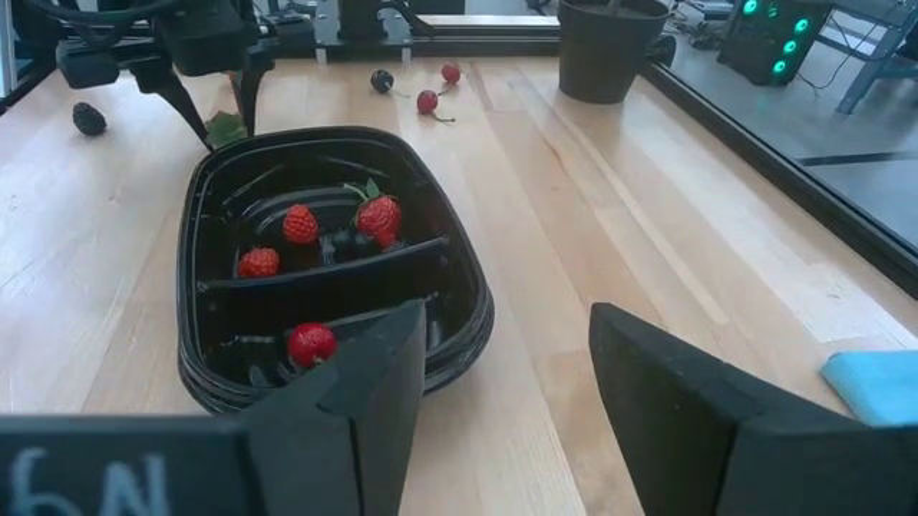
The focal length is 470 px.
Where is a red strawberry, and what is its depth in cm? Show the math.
Location: (301, 227)
Edge pixels: (300, 205), (300, 242)
Span in pixels = 242 - 205 = 37 px
Real span: about 2.6 cm
Distance = focal length * real span / span in pixels = 470 * 2.6 / 37 = 33.0 cm
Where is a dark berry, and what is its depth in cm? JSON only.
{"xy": [91, 123], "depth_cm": 42.1}
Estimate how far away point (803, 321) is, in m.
0.307
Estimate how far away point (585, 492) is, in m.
0.214
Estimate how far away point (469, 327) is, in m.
0.222
